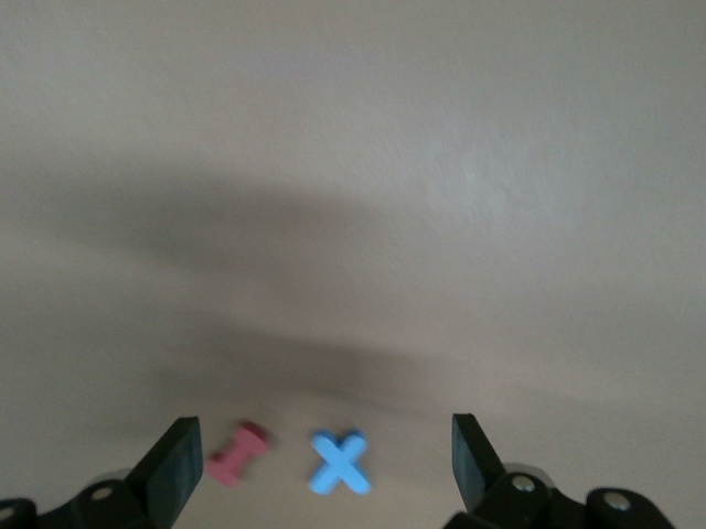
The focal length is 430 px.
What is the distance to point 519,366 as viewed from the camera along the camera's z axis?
0.220m

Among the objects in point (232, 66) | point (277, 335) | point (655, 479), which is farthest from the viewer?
point (655, 479)

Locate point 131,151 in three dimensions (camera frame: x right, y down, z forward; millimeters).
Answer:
(-103, -53, 196)

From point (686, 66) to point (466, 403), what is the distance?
190mm

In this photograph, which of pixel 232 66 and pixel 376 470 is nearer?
pixel 232 66

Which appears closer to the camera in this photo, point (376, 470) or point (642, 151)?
point (642, 151)

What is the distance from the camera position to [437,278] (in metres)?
0.210

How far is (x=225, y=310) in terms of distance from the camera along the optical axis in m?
0.211

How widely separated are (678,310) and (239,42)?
250mm

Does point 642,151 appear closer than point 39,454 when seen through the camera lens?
Yes

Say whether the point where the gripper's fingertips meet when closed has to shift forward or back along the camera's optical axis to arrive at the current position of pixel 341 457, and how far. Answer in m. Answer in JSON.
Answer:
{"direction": "forward", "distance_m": 0.057}

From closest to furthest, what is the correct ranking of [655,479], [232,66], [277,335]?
[232,66], [277,335], [655,479]

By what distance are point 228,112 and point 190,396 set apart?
142 mm

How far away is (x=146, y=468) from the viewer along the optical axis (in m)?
0.115

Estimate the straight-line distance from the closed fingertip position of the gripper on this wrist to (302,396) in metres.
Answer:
0.059

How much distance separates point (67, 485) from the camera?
0.227 metres

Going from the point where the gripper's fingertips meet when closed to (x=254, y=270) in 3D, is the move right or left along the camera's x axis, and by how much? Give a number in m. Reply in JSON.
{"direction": "left", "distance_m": 0.038}

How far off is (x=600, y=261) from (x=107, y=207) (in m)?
0.240

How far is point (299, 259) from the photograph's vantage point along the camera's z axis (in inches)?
8.14

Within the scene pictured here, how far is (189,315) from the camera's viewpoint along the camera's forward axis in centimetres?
21.1

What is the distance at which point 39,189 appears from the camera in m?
0.198

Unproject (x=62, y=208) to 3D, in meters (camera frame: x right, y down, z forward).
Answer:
(-0.139, -0.027, 0.200)

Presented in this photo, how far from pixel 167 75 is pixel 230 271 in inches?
3.67

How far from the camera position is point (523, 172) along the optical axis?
0.201m

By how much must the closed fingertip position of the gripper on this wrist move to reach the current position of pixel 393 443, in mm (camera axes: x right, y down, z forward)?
(31, 35, 63)

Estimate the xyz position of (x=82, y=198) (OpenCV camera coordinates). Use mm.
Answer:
(-129, -32, 200)

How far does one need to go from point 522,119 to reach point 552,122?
14mm
